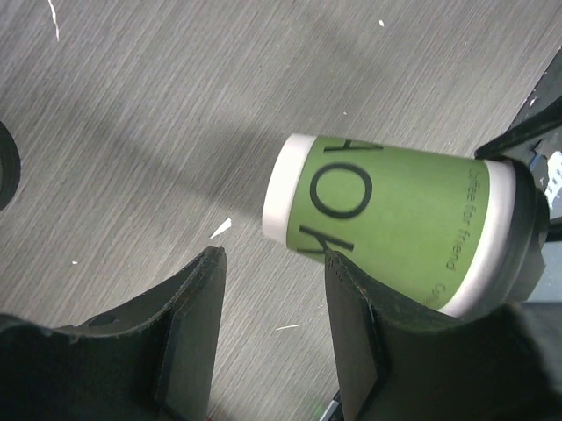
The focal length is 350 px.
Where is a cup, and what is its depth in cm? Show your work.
Pixel: (448, 228)
Edges: (264, 209), (541, 246)
Size in the image = √((541 − 264)² + (246 − 209)²) = 279 px
True size ≈ 12.0 cm
Distance = focal length × true size ÷ size in the image = 350 × 12.0 ÷ 279 = 15.1 cm
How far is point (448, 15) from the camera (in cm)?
30.9
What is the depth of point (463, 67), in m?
0.328
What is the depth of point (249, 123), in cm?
26.7
